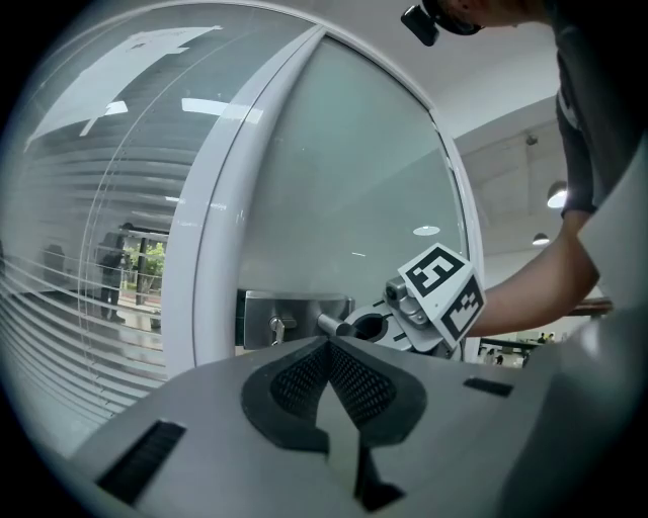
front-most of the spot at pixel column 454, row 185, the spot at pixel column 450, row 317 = spot at pixel column 450, row 317
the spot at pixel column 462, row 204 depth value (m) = 0.60
